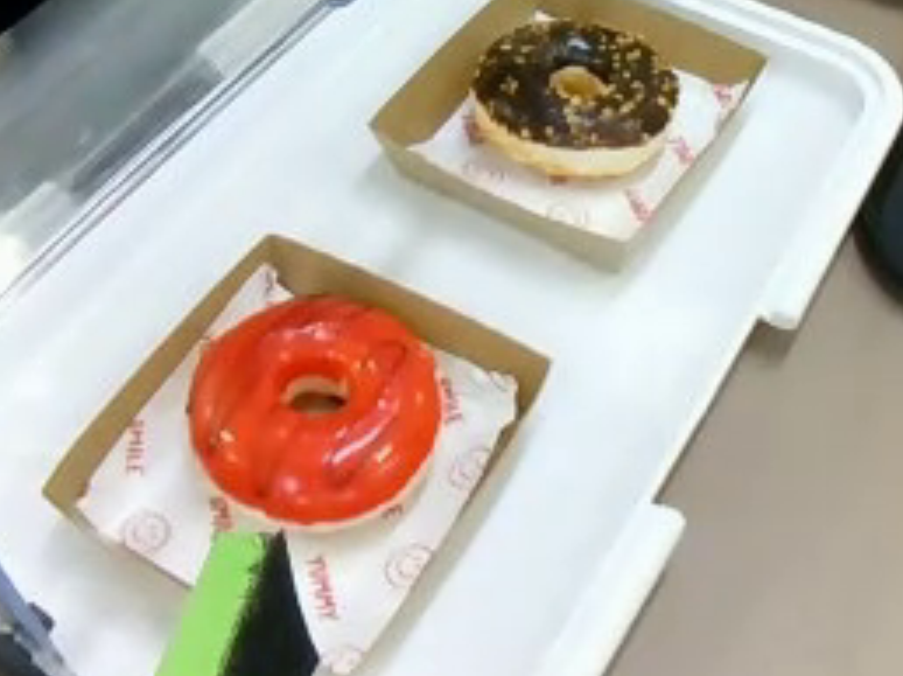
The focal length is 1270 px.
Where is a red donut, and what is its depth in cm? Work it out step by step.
Pixel: (330, 457)
Opposite edges: (190, 411), (439, 411)
Apparent size = 439 - 190 = 249 px
True size ≈ 8.9 cm
Distance = focal length × true size / apparent size = 1270 × 8.9 / 249 = 45.4 cm
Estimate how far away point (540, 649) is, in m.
0.41
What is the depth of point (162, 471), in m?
0.45
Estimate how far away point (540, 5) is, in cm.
62.3
